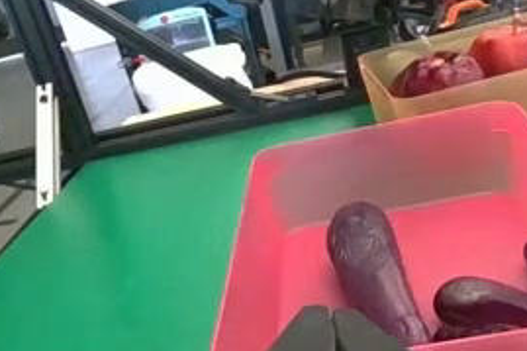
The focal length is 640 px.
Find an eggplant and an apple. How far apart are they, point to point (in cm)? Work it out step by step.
Eggplant: pixel (365, 257), depth ≈ 36.3 cm
Apple: pixel (439, 71), depth ≈ 51.4 cm
Offset across the image ≈ 16.5 cm
Depth offset = 51.4 - 36.3 = 15.1 cm
Total distance = √(offset across the image² + depth offset²) = √(16.5² + 15.1²) = 22.4 cm
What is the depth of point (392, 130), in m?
0.45
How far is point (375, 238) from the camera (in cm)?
37.5
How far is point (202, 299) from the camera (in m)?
0.43
